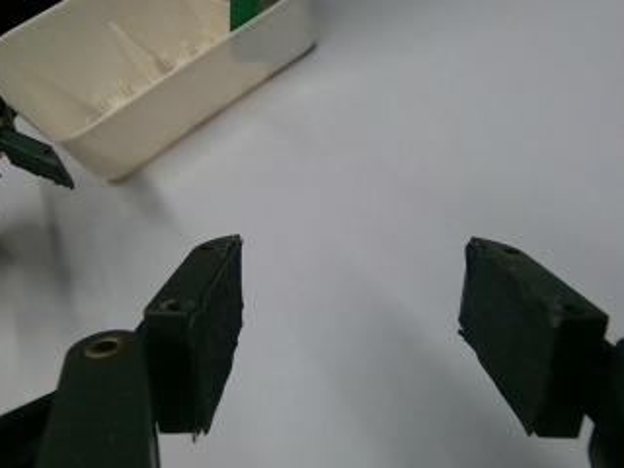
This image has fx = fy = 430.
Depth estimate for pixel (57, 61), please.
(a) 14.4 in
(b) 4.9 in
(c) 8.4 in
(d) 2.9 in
a
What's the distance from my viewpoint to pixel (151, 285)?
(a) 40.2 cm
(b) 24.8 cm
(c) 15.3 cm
b
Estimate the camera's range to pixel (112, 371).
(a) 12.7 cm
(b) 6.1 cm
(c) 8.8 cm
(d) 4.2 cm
b
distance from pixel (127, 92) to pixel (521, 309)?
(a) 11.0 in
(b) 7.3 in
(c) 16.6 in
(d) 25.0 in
c
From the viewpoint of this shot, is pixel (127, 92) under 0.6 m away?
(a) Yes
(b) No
a
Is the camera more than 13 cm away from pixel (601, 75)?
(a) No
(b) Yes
b
